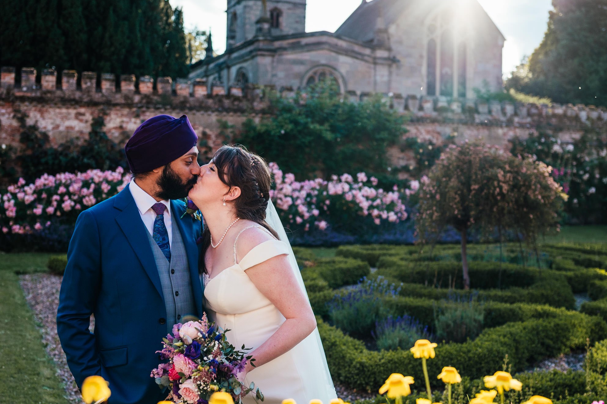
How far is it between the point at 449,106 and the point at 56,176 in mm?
12723

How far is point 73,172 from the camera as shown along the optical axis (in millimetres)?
14305

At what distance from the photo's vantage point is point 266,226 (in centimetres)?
258

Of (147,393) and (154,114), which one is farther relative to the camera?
(154,114)

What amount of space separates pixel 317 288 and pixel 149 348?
4803 mm

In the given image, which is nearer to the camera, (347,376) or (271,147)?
(347,376)

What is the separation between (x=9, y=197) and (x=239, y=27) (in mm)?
21537

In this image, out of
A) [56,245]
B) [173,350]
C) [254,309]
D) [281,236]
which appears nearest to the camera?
[173,350]

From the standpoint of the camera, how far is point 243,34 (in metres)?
29.9

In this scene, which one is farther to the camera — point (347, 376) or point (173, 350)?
point (347, 376)

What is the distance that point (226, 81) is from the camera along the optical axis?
25.1 metres

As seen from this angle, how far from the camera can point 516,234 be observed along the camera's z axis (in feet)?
24.2

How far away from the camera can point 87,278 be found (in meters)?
2.31

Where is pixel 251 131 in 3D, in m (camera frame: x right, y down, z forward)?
(-1.53, -2.08, 15.75)

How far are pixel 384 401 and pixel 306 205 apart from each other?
9378 mm

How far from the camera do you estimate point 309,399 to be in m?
2.42

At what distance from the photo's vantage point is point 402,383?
59.4 inches

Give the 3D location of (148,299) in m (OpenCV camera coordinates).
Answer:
(-0.69, 0.44, 2.35)

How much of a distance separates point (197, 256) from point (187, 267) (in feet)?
0.30

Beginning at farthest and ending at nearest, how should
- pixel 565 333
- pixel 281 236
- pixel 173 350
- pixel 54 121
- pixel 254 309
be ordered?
pixel 54 121
pixel 565 333
pixel 281 236
pixel 254 309
pixel 173 350

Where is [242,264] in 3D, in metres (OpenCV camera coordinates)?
(-0.27, 0.28, 2.35)

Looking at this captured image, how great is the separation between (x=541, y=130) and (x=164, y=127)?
64.3ft

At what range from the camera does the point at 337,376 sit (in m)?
4.70
